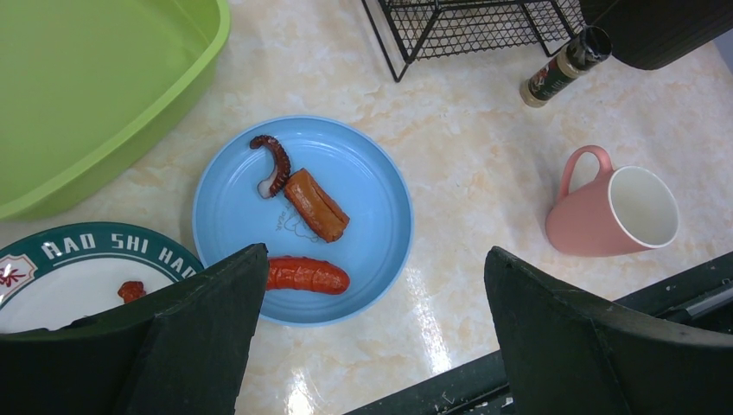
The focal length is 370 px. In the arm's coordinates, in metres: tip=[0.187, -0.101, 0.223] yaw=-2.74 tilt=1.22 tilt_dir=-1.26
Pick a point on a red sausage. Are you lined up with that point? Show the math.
Red sausage: pixel (298, 272)
Going straight down, the gripper lands at: (317, 301)
Error right in the picture ≈ -0.019 m
Error up in the picture ≈ 0.022 m
Picture right, in the arm's axes = (cos(yaw), sin(yaw)) = (cos(-2.74), sin(-2.74)) = (-0.920, -0.391)
Picture up, in the arm's axes = (-sin(yaw), cos(yaw)) = (0.391, -0.920)
Move = error right × picture right + error up × picture up = -0.019 × (-0.920, -0.391) + 0.022 × (0.391, -0.920) = (0.026, -0.013) m
Target = tip + move = (0.187, -0.101) + (0.026, -0.013) = (0.213, -0.114) m
Distance to move = √(0.026² + (-0.013)²) = 0.029 m
Lined up (within 0.02 m)? 0.029 ≥ 0.02, so no
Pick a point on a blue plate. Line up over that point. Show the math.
Blue plate: pixel (240, 220)
Going straight down, the gripper lands at: (317, 301)
Error right in the picture ≈ -0.074 m
Error up in the picture ≈ 0.072 m
Picture right, in the arm's axes = (cos(yaw), sin(yaw)) = (cos(-2.74), sin(-2.74)) = (-0.920, -0.391)
Picture up, in the arm's axes = (-sin(yaw), cos(yaw)) = (0.391, -0.920)
Move = error right × picture right + error up × picture up = -0.074 × (-0.920, -0.391) + 0.072 × (0.391, -0.920) = (0.096, -0.037) m
Target = tip + move = (0.187, -0.101) + (0.096, -0.037) = (0.283, -0.138) m
Distance to move = √(0.096² + (-0.037)²) = 0.103 m
Lined up already (within 0.02 m)? 0.103 ≥ 0.02, so no
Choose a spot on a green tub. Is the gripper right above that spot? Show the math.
Green tub: pixel (108, 62)
Going straight down, the gripper lands at: (317, 301)
Error right in the picture ≈ -0.214 m
Error up in the picture ≈ 0.218 m
Picture right, in the arm's axes = (cos(yaw), sin(yaw)) = (cos(-2.74), sin(-2.74)) = (-0.920, -0.391)
Picture up, in the arm's axes = (-sin(yaw), cos(yaw)) = (0.391, -0.920)
Move = error right × picture right + error up × picture up = -0.214 × (-0.920, -0.391) + 0.218 × (0.391, -0.920) = (0.282, -0.117) m
Target = tip + move = (0.187, -0.101) + (0.282, -0.117) = (0.469, -0.218) m
Distance to move = √(0.282² + (-0.117)²) = 0.305 m
Lined up (within 0.02 m)? 0.305 ≥ 0.02, so no
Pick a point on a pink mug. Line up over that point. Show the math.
Pink mug: pixel (615, 218)
Going straight down, the gripper lands at: (317, 301)
Error right in the picture ≈ 0.253 m
Error up in the picture ≈ 0.072 m
Picture right, in the arm's axes = (cos(yaw), sin(yaw)) = (cos(-2.74), sin(-2.74)) = (-0.920, -0.391)
Picture up, in the arm's axes = (-sin(yaw), cos(yaw)) = (0.391, -0.920)
Move = error right × picture right + error up × picture up = 0.253 × (-0.920, -0.391) + 0.072 × (0.391, -0.920) = (-0.205, -0.165) m
Target = tip + move = (0.187, -0.101) + (-0.205, -0.165) = (-0.018, -0.266) m
Distance to move = √((-0.205)² + (-0.165)²) = 0.263 m
Lined up already (within 0.02 m)? 0.263 ≥ 0.02, so no
